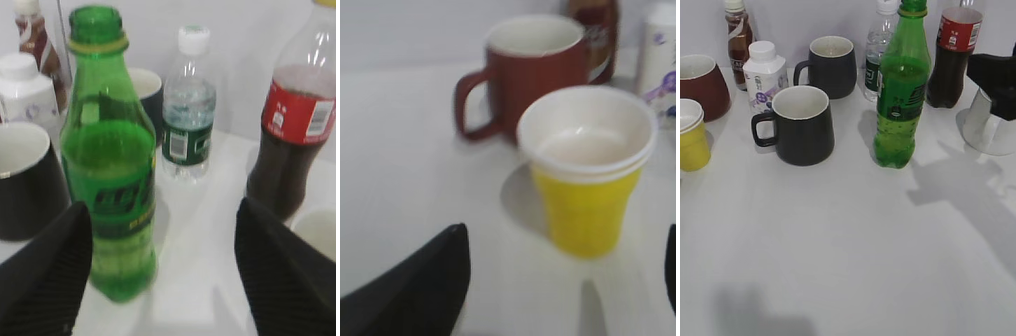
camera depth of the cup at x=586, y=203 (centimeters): 16.9
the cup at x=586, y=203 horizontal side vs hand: right
